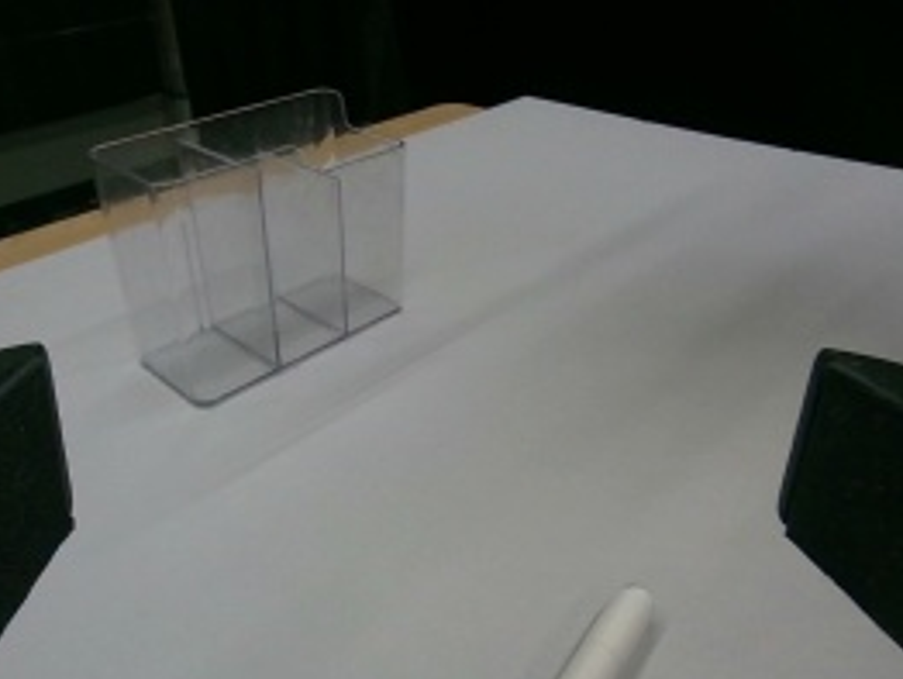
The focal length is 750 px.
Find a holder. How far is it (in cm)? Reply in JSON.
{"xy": [253, 191], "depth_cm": 29.7}
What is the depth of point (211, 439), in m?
0.315
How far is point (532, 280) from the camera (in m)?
0.421
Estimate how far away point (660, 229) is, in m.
0.471
